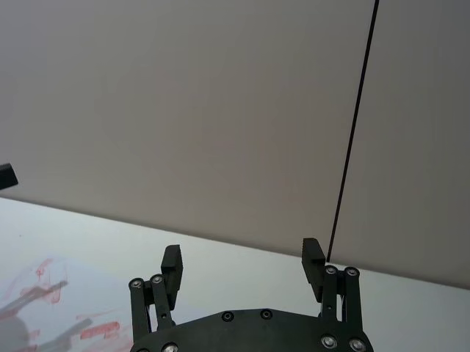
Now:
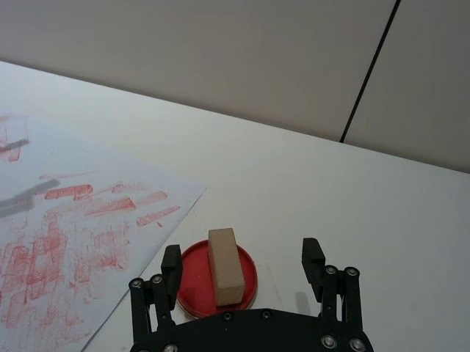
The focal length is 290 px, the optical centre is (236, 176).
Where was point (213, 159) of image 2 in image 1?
[218, 289]
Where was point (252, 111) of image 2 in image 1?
[248, 238]
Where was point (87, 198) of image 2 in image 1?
[115, 335]
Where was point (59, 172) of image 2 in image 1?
[92, 311]
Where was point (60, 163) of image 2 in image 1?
[92, 302]
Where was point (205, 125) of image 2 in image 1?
[210, 255]
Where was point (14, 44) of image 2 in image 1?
[57, 193]
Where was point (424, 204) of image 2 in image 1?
[402, 320]
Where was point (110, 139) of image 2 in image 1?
[132, 275]
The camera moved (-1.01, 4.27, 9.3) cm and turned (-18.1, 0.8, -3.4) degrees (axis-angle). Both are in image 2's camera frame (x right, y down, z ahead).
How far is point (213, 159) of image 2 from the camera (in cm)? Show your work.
Same point in image 1: (218, 289)
Lens distortion: small
With the camera's turn undone = (218, 289) rotated by (18.1, -0.8, 3.4) degrees = (212, 191)
Disparity in y = 191 - 159 = 32 px
Pixels from centre = 191 - 176 = 15 px
Depth = (focal length · move down - pixels from centre · move ahead) / disparity = (290 · 4.27 - 15 · 9.3) / 32 = (1238.3 - 139.5) / 32 = 1098.8 / 32 = 34.3 cm
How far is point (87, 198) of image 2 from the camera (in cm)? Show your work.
Same point in image 1: (115, 335)
Lens distortion: small
With the camera's turn undone = (115, 335) rotated by (18.1, -0.8, 3.4) degrees = (117, 225)
Disparity in x = 117 - 87 = 30 px
Pixels from centre = 117 - 236 = -119 px
Depth = (focal length · move right - pixels from centre · move ahead) / disparity = (290 · (-1.01) - (-119) · 9.3) / 30 = (-292.9 - (-1106.7)) / 30 = 813.8 / 30 = 27.1 cm
